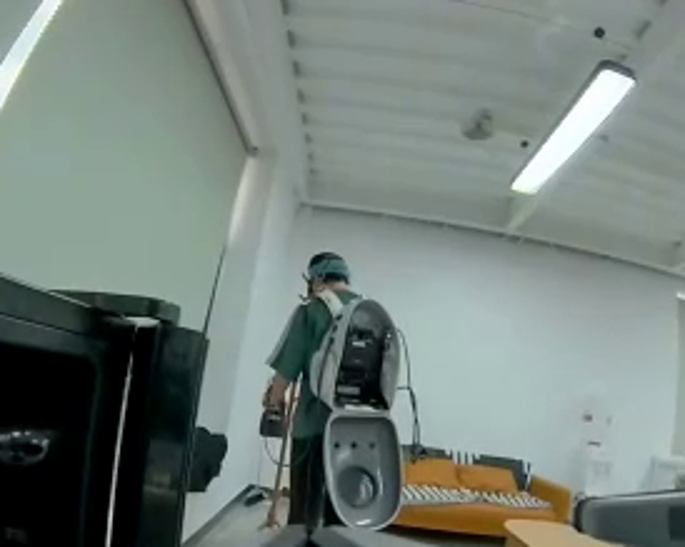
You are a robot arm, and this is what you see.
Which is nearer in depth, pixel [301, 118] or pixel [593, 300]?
pixel [301, 118]

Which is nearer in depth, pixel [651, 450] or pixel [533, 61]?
pixel [533, 61]

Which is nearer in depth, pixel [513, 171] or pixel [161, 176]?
pixel [161, 176]

